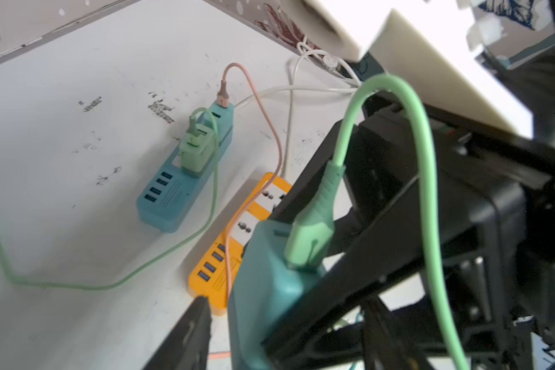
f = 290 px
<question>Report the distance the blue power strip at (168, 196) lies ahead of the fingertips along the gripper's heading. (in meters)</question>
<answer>0.20 m</answer>
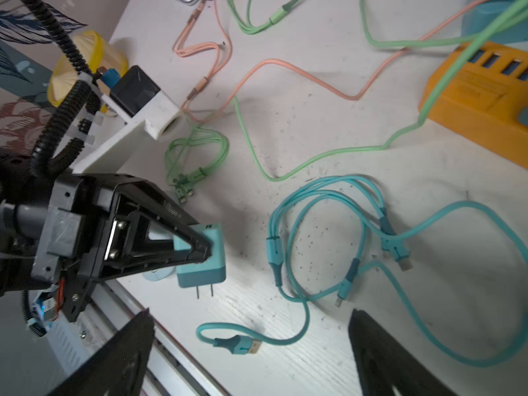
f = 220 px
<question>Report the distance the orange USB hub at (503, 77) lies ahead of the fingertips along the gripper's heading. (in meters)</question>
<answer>0.11 m</answer>
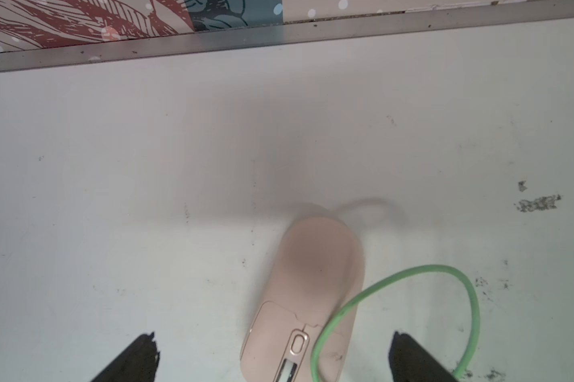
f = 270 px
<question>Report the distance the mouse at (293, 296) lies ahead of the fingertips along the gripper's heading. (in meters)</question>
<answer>0.06 m</answer>
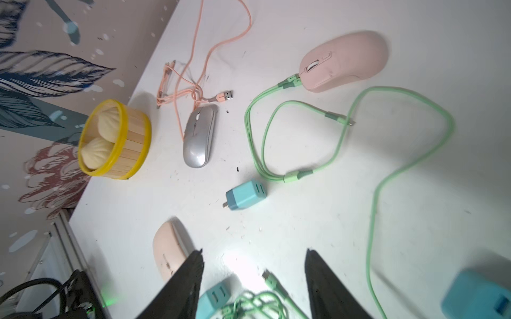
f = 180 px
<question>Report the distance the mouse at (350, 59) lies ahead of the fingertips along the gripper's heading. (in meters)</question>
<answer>0.19 m</answer>
